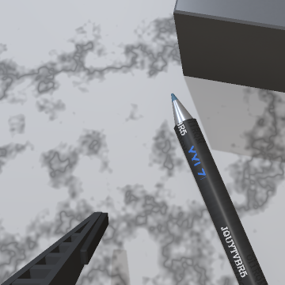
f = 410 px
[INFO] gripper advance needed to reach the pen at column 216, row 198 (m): 0.010
